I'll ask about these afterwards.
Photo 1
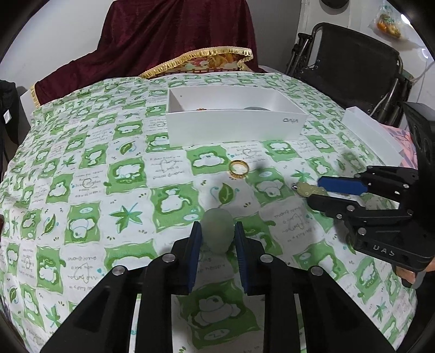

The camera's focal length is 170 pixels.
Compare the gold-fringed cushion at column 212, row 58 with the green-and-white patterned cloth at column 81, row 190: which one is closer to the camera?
That would be the green-and-white patterned cloth.

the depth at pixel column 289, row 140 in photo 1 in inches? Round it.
About 9in from the camera.

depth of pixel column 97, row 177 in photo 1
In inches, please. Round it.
That's 6in.

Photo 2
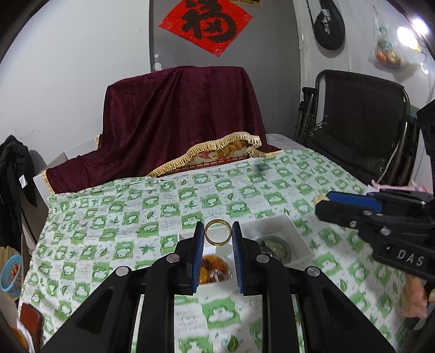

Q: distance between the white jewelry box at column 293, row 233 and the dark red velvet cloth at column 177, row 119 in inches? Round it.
15in

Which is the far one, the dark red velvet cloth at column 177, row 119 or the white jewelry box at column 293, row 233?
The dark red velvet cloth sits farther back.

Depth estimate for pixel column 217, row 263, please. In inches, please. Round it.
It's about 9in away.

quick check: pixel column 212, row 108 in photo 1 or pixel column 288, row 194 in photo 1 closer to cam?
It looks like pixel column 288, row 194 in photo 1 is nearer.

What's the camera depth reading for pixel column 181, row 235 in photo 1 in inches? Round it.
Somewhere near 5in.

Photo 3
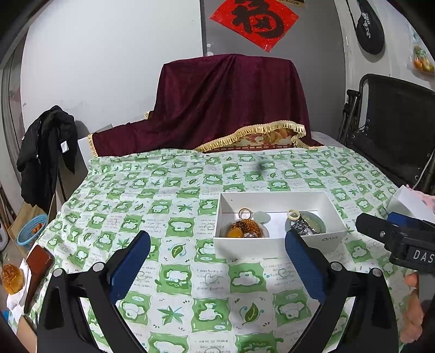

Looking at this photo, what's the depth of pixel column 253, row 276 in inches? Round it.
Somewhere near 7in.

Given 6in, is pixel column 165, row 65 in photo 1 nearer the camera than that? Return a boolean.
false

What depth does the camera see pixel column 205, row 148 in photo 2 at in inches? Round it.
Depth: 19in.

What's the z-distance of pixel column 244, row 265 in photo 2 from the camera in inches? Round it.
It's about 3in away.

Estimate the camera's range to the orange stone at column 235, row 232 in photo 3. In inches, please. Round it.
Approximately 9in.

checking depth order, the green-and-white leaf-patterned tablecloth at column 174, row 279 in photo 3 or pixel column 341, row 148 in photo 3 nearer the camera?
The green-and-white leaf-patterned tablecloth at column 174, row 279 in photo 3 is closer.

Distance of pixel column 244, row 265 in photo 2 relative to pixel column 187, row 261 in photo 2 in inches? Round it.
1in

